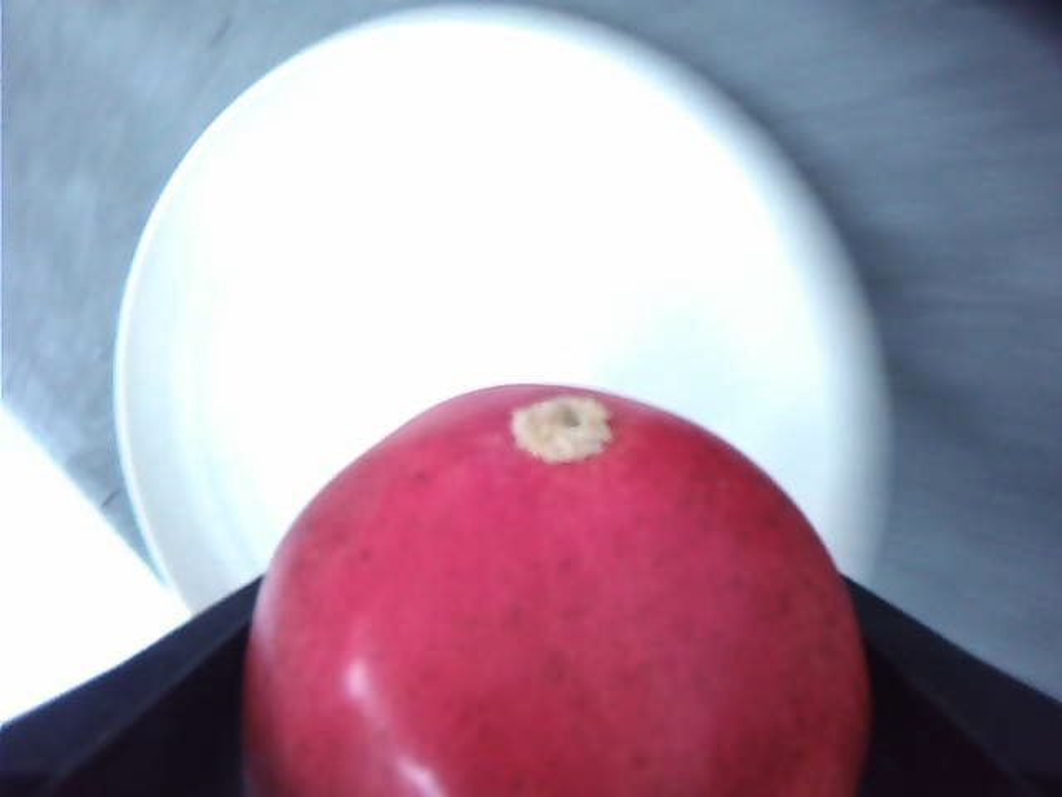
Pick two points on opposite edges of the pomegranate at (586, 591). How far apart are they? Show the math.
Physical size: about 6.2 cm
Edge pixels: (261, 591), (847, 591)
Size in pixels = 847 - 261 = 586 px
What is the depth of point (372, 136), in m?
0.204
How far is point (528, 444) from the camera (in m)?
0.077
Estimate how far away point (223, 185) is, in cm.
20.6
